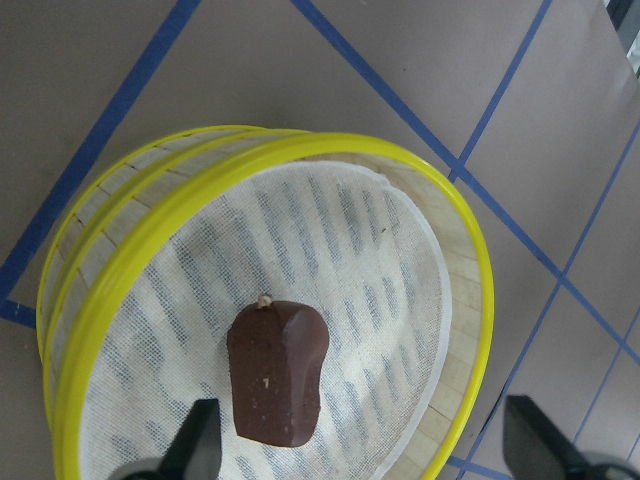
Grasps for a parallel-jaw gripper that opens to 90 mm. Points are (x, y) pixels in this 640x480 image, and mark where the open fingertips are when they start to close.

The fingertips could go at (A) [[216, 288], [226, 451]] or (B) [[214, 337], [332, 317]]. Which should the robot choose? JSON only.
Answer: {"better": "B", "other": "slips"}

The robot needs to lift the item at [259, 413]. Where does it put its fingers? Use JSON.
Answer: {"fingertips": [[207, 374], [332, 343]]}

